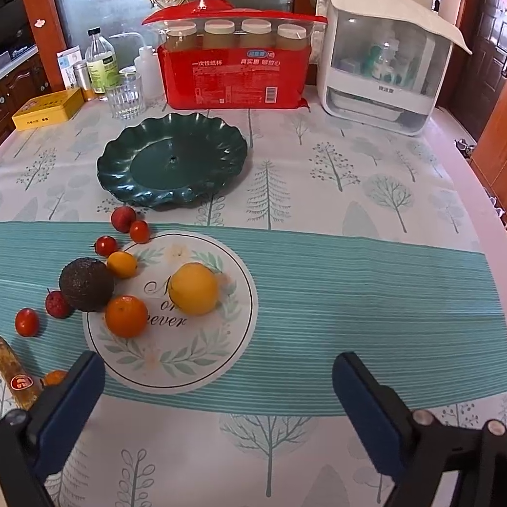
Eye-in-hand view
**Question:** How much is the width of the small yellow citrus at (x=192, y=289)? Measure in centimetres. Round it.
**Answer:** roughly 5 cm

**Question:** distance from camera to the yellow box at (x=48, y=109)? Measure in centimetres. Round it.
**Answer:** roughly 55 cm

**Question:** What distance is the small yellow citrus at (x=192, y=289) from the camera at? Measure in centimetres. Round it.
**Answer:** roughly 29 cm

